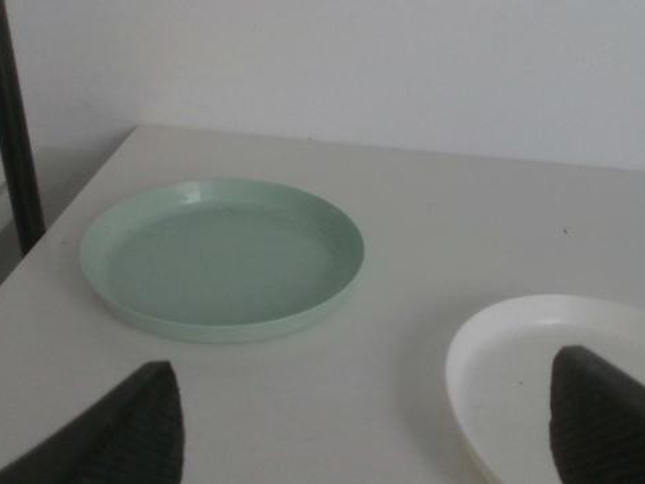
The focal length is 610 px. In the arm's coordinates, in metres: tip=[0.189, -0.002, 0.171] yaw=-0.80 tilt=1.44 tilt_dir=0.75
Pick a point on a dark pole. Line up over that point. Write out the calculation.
Dark pole: at (20, 192)
Spot straight below the gripper: below the picture
Offset right in the picture ≈ -0.218 m
Offset up in the picture ≈ 0.299 m
Picture right, in the arm's axes = (cos(yaw), sin(yaw)) = (cos(-0.80), sin(-0.80)) = (0.697, -0.717)
Picture up, in the arm's axes = (-sin(yaw), cos(yaw)) = (0.717, 0.697)
Move = offset right · picture right + offset up · picture up = -0.218 · (0.697, -0.717) + 0.299 · (0.717, 0.697) = (0.062, 0.365) m
Target = tip + move = (0.189, -0.002) + (0.062, 0.365) = (0.251, 0.363) m
Length of the move = √(0.062² + 0.365²) = 0.370 m
Lined up already (within 0.02 m)? 0.370 ≥ 0.02, so no
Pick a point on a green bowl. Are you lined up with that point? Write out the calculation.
Green bowl: at (221, 257)
Spot straight below the gripper: below the picture
Offset right in the picture ≈ -0.080 m
Offset up in the picture ≈ 0.285 m
Picture right, in the arm's axes = (cos(yaw), sin(yaw)) = (cos(-0.80), sin(-0.80)) = (0.697, -0.717)
Picture up, in the arm's axes = (-sin(yaw), cos(yaw)) = (0.717, 0.697)
Move = offset right · picture right + offset up · picture up = -0.080 · (0.697, -0.717) + 0.285 · (0.717, 0.697) = (0.149, 0.256) m
Target = tip + move = (0.189, -0.002) + (0.149, 0.256) = (0.338, 0.254) m
Length of the move = √(0.149² + 0.256²) = 0.296 m
Lined up (within 0.02 m)? 0.296 ≥ 0.02, so no
